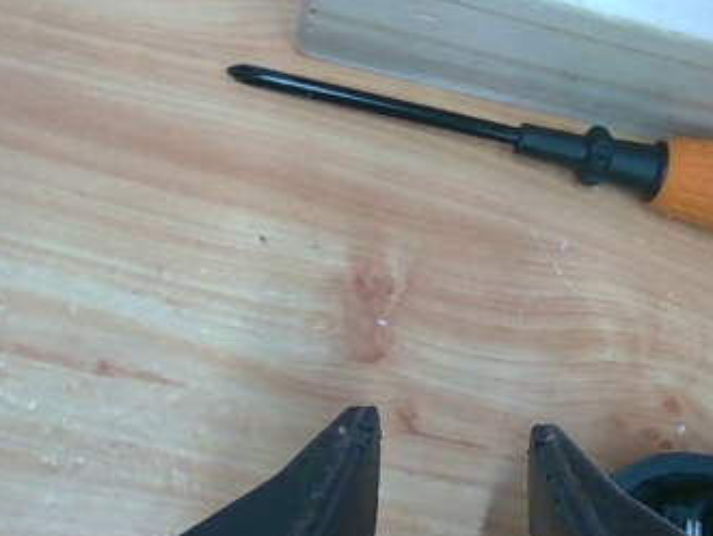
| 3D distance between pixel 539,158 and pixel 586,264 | 3.4 centimeters |
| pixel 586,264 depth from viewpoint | 24.1 centimeters |
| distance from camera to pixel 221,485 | 20.7 centimeters |
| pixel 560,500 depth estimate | 9.9 centimeters |
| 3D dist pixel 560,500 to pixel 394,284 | 13.3 centimeters |
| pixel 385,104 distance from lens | 23.8 centimeters |
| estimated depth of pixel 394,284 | 23.0 centimeters |
